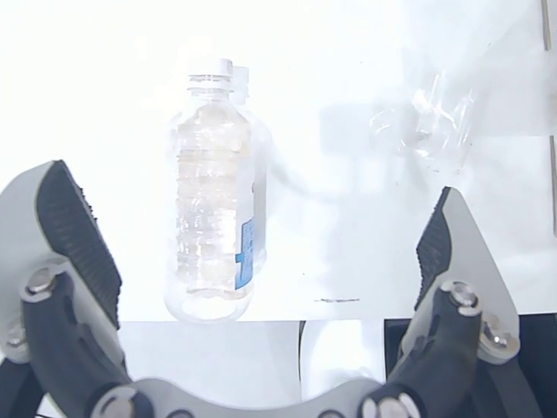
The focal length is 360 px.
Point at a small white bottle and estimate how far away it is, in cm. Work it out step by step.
Position in the image: (210, 140)
Edge pixels: (170, 189), (252, 191)
Span in the image = sqrt((252 - 170)^2 + (191 - 189)^2) = 82 px
True span: about 5.1 cm
Distance from the camera = focal length * true span / span in the image = 360 * 5.1 / 82 = 22.4 cm
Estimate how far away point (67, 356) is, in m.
0.070
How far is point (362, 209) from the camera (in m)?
0.286
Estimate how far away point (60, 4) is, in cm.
28.0
